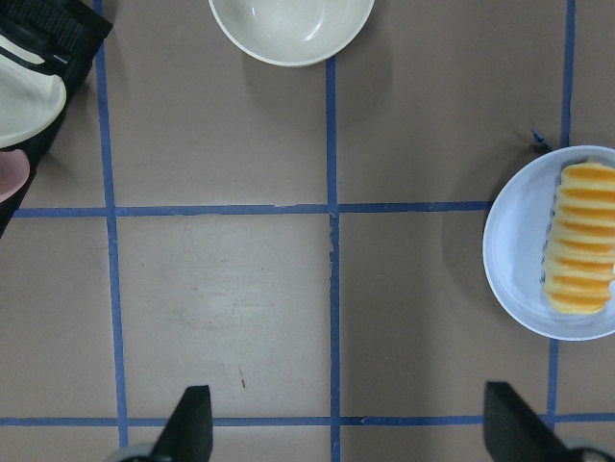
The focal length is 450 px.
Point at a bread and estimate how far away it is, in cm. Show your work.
Location: (579, 252)
Endpoints: (578, 164), (578, 313)
Size in pixels = 313 - 164 = 149 px
Actual size ≈ 14.9 cm
Distance from the camera = focal length · actual size / size in pixels = 450 · 14.9 / 149 = 45.0 cm
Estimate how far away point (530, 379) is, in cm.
49.5
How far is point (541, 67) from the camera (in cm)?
45.8
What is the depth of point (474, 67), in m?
0.46
